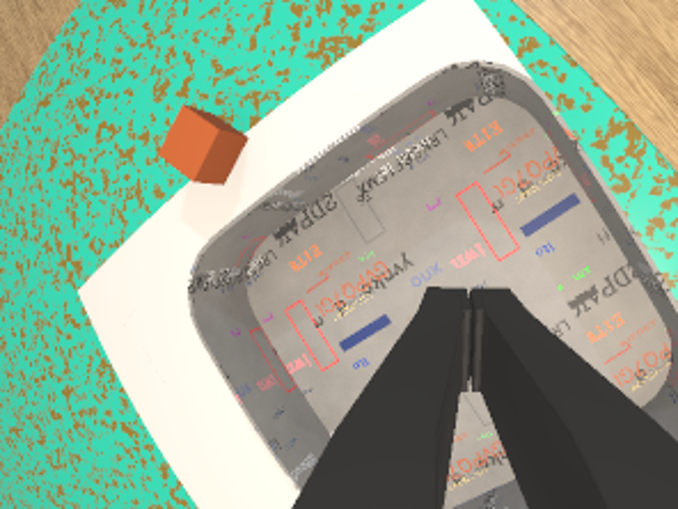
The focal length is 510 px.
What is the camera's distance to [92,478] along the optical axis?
0.439 m

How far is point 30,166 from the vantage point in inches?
17.23

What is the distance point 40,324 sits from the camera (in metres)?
0.445

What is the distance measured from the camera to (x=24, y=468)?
1.613 feet

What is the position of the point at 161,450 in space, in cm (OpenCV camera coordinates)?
(-15.7, 16.4, 39.5)

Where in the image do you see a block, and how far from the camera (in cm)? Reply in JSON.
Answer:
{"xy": [202, 145], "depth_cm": 31.1}

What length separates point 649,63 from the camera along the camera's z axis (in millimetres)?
903

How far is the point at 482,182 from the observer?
28.3cm

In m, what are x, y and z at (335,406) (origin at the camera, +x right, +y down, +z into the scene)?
(-0.005, 0.101, 0.328)

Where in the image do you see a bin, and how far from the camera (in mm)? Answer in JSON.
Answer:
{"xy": [418, 225], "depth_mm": 299}

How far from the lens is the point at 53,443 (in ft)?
1.503

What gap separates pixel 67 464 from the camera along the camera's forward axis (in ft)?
1.486
